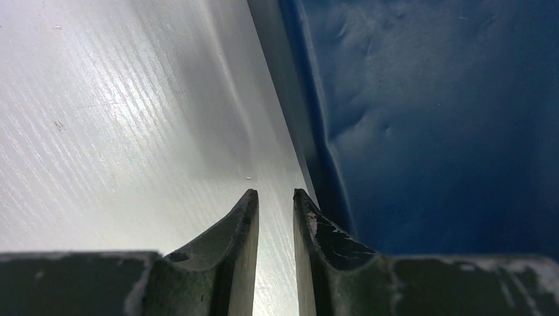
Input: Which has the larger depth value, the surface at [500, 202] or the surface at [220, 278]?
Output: The surface at [500, 202] is more distant.
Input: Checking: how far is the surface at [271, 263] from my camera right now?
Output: The depth is 0.188 metres.
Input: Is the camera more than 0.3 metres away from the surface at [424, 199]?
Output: No.
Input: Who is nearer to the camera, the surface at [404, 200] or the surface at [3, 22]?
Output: The surface at [3, 22] is closest.
